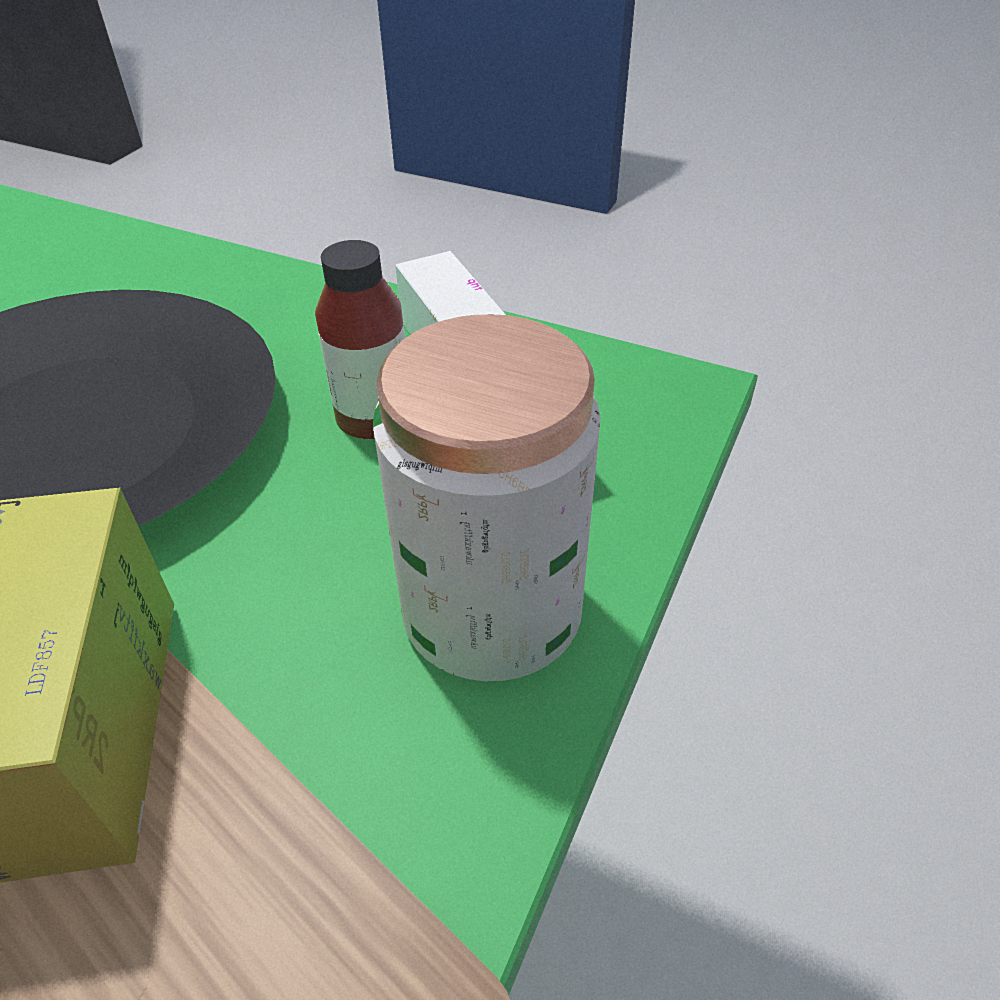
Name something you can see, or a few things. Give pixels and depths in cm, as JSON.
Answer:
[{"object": "jar", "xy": [488, 490], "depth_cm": 28.8}]

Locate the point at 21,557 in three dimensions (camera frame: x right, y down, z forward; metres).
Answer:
(-0.182, 0.022, 0.323)

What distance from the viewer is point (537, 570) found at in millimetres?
323

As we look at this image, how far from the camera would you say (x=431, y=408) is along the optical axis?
290 mm

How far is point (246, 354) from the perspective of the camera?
0.52 meters

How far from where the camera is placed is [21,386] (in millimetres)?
521

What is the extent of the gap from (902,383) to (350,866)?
151.7cm

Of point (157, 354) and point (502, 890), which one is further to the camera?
point (157, 354)

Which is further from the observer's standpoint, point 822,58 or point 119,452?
point 822,58

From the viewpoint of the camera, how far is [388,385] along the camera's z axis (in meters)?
0.30

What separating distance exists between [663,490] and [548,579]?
15.1 cm

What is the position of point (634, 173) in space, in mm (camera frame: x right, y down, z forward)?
(346, -840, 2180)

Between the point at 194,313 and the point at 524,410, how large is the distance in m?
0.34

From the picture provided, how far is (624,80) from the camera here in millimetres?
1843

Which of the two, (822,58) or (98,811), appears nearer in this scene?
(98,811)

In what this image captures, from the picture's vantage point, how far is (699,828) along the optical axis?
0.98 metres

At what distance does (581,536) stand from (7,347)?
0.41 m

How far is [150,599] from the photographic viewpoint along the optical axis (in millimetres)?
372
